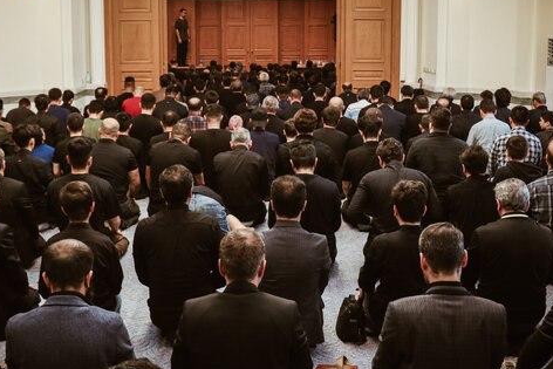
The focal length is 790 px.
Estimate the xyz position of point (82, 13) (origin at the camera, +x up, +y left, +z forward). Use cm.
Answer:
(301, 341, 1365)

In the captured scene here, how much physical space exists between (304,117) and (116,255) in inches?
121

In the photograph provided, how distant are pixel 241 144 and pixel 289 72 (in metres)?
10.0

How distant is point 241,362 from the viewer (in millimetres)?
3144

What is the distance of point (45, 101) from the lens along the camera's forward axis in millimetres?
9032

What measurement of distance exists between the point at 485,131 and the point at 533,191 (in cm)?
228

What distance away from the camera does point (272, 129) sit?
29.8 feet

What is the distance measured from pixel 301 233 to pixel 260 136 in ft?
12.6

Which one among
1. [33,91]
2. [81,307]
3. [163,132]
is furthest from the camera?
[33,91]

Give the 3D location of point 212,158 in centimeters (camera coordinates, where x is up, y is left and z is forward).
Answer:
(27, 67, 828)

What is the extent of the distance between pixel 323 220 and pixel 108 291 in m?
1.88

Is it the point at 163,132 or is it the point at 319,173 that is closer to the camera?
the point at 319,173

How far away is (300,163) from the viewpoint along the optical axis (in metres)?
5.71

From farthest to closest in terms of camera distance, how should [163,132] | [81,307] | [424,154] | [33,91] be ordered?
[33,91]
[163,132]
[424,154]
[81,307]

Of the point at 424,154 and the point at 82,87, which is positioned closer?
the point at 424,154

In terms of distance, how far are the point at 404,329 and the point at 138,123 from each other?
6266 mm

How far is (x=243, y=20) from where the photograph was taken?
68.2 ft

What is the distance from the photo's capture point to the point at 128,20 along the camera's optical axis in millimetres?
14225

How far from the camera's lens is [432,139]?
707 centimetres

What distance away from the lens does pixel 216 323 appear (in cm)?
314

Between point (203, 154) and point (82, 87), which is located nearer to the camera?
point (203, 154)

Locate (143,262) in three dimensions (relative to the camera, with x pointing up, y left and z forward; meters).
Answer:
(-0.49, 0.83, 4.90)

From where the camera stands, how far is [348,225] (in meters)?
8.21
